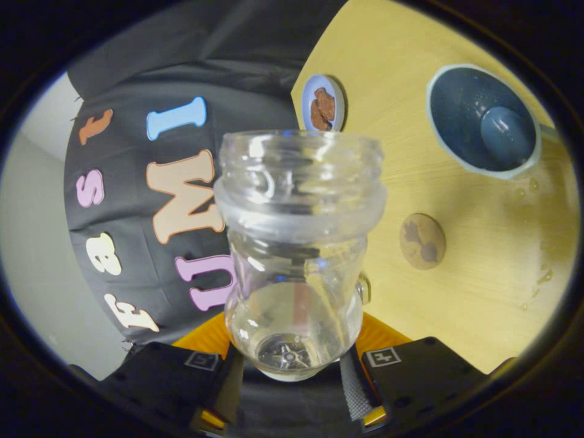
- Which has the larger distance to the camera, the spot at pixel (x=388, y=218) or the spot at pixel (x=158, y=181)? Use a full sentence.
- In this photo, of the spot at pixel (x=388, y=218) and the spot at pixel (x=158, y=181), the more distant one is the spot at pixel (x=158, y=181).
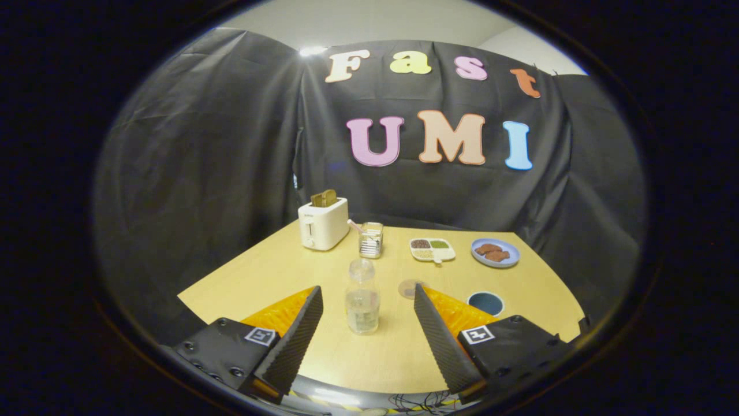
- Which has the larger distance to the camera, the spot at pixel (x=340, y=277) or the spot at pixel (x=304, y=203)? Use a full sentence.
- In this photo, of the spot at pixel (x=340, y=277) and the spot at pixel (x=304, y=203), the more distant one is the spot at pixel (x=304, y=203).
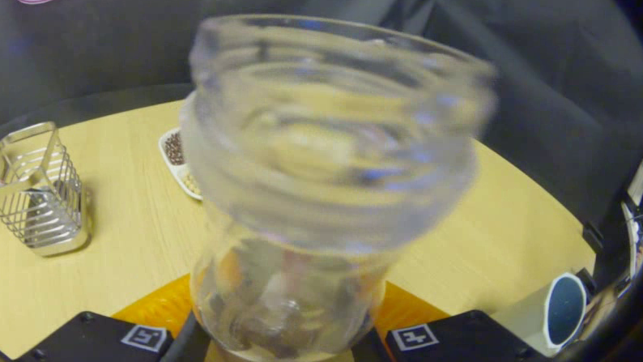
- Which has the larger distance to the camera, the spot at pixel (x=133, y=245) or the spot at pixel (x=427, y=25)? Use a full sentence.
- In this photo, of the spot at pixel (x=133, y=245) and the spot at pixel (x=427, y=25), the more distant one is the spot at pixel (x=427, y=25).
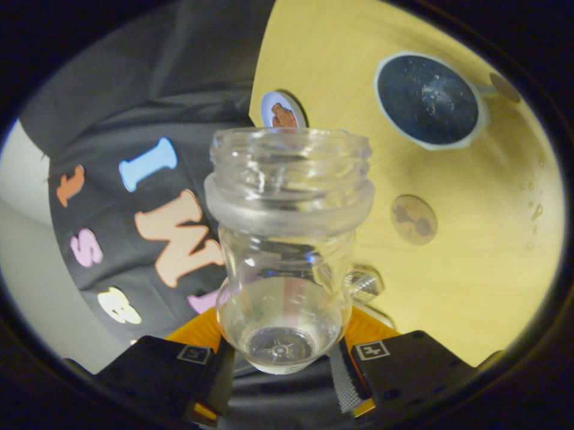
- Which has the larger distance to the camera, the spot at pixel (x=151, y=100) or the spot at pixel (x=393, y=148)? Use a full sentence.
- In this photo, of the spot at pixel (x=151, y=100) and the spot at pixel (x=393, y=148), the more distant one is the spot at pixel (x=151, y=100).
